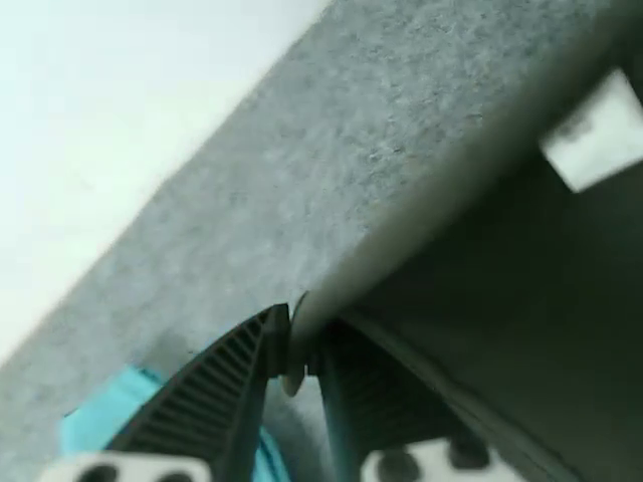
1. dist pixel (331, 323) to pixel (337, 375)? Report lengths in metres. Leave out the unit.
0.025
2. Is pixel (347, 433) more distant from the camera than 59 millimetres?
yes
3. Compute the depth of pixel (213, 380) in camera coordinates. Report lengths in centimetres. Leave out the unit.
10.1
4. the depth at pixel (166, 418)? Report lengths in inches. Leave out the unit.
3.5
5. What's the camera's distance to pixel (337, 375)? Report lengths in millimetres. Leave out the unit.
105
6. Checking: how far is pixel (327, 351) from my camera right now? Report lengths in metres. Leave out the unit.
0.115
